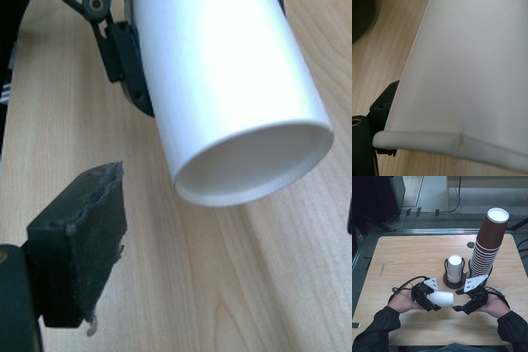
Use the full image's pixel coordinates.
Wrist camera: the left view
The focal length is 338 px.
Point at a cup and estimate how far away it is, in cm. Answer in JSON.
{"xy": [231, 81], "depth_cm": 10.2}
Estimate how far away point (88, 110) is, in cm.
24.9
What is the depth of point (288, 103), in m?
0.10
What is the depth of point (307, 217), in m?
0.18
